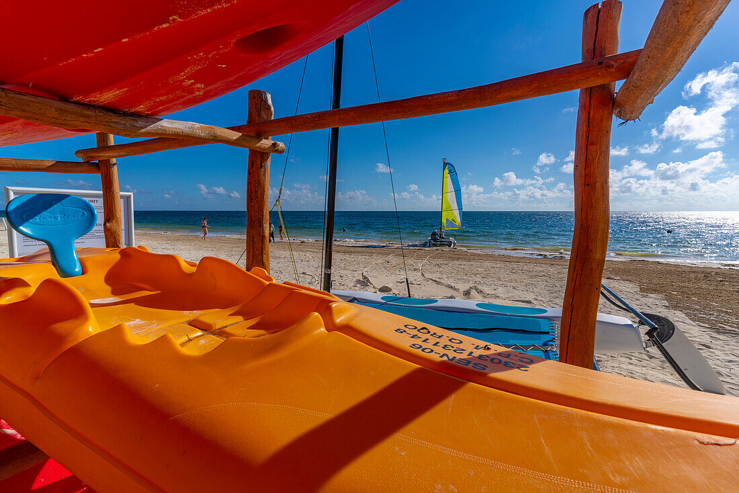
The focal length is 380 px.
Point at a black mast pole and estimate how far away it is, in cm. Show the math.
Pixel: (332, 174)
Edges: (326, 289), (341, 36)
Size in pixels = sqrt((341 - 326)^2 + (289 - 36)^2) = 253 px
Actual size ≈ 244.6 cm
Depth = focal length * actual size / size in pixels = 380 * 244.6 / 253 = 367.4 cm
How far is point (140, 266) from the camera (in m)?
2.399
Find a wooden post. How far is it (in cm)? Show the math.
Pixel: (412, 107)
Edges: (79, 156), (633, 63)
Size in pixels = sqrt((633 - 79)^2 + (156 - 63)^2) = 562 px
Actual size ≈ 272.6 cm
Depth = focal length * actual size / size in pixels = 380 * 272.6 / 562 = 184.3 cm
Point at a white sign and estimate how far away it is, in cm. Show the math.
Pixel: (83, 241)
Edges: (7, 226), (132, 215)
Size in pixels = sqrt((132 - 7)^2 + (226 - 215)^2) = 125 px
Actual size ≈ 114.8 cm
Depth = focal length * actual size / size in pixels = 380 * 114.8 / 125 = 349.0 cm
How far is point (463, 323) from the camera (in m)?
3.238
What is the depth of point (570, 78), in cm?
170.1
